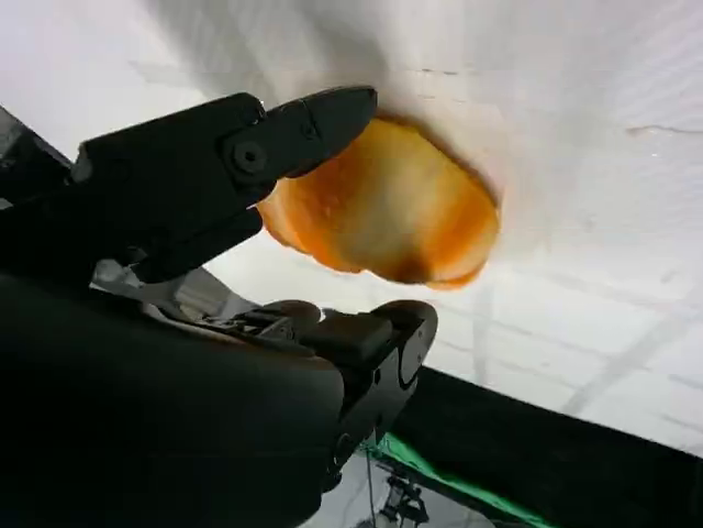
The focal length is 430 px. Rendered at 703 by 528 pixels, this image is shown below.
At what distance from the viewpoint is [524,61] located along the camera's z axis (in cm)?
11.5

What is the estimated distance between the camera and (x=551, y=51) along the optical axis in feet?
0.357

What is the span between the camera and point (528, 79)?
0.119 m

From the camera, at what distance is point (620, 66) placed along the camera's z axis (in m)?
0.105

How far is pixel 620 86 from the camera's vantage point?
0.109m

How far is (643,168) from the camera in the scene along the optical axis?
0.422 feet

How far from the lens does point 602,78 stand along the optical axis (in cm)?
11.0

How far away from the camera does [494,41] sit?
113 millimetres

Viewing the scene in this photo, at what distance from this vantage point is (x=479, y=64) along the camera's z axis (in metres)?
0.121
